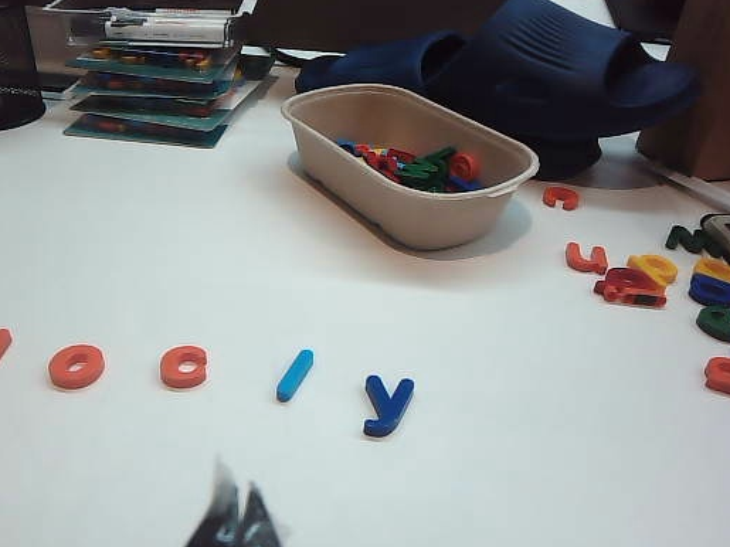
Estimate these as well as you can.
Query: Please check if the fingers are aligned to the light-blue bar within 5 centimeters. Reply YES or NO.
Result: NO.
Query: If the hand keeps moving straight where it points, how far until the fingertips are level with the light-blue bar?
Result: Approx. 17 centimeters.
